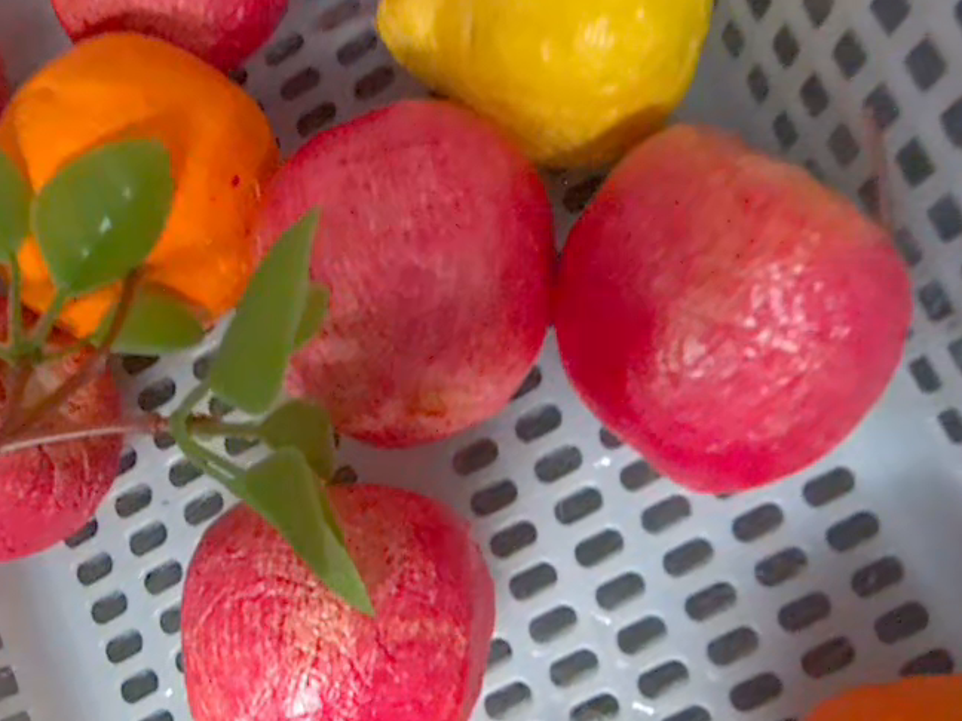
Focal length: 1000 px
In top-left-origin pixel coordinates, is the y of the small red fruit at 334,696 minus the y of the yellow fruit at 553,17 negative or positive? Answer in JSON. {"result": "positive"}
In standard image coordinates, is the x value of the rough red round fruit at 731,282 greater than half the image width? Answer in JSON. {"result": "yes"}
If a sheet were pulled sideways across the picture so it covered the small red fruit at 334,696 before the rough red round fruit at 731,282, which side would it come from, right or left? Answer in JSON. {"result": "left"}
